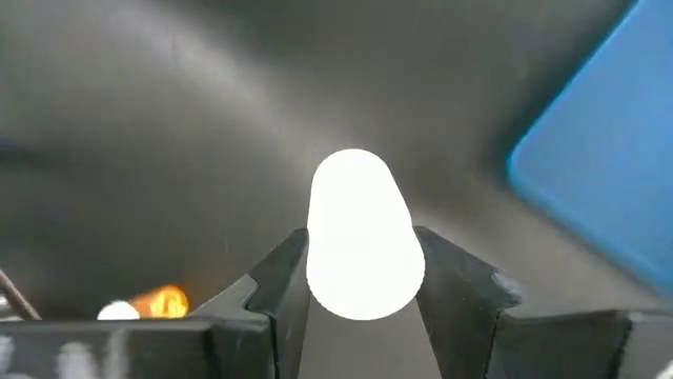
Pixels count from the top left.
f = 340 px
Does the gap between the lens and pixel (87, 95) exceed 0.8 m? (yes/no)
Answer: No
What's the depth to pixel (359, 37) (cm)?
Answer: 28.3
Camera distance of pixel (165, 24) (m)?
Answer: 0.340
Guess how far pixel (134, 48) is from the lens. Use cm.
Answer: 35.3
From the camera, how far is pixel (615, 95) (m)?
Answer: 0.230
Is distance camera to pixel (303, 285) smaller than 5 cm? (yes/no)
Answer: No
